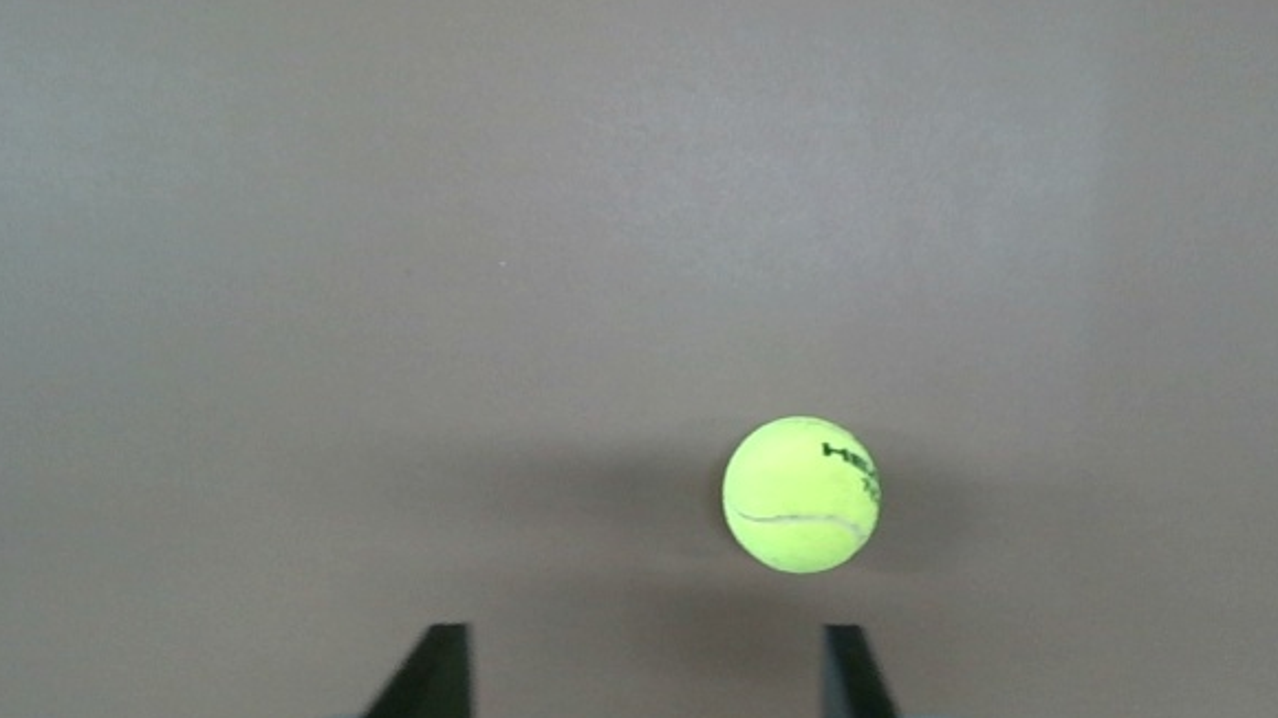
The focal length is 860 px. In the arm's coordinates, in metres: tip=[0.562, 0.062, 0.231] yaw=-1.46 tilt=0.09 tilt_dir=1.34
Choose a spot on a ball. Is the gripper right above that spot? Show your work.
Ball: at (800, 494)
Where the gripper would land: (719, 439)
Gap right in the picture ≈ 0.036 m
Gap up in the picture ≈ -0.012 m
Picture right, in the arm's axes = (cos(yaw), sin(yaw)) = (cos(-1.46), sin(-1.46)) = (0.111, -0.994)
Picture up, in the arm's axes = (-sin(yaw), cos(yaw)) = (0.994, 0.111)
Move = gap right · picture right + gap up · picture up = 0.036 · (0.111, -0.994) + (-0.012) · (0.994, 0.111) = (-0.008, -0.037) m
Target = tip + move = (0.562, 0.062) + (-0.008, -0.037) = (0.554, 0.025) m
Distance to move = √((-0.008)² + (-0.037)²) = 0.038 m
Lined up (within 0.02 m)? 0.038 ≥ 0.02, so no
